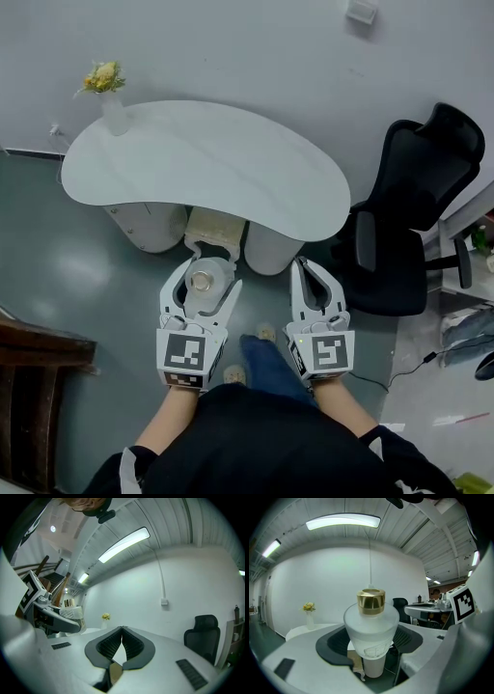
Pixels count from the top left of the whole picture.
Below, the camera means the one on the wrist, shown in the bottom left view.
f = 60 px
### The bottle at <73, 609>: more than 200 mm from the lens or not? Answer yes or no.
no

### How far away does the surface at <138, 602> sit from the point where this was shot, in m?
0.947 m

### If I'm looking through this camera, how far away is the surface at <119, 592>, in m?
1.316 m

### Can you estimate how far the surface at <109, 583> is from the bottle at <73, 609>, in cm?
167.6 cm

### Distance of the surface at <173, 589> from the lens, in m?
0.655 m

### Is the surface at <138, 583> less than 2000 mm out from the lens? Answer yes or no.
yes

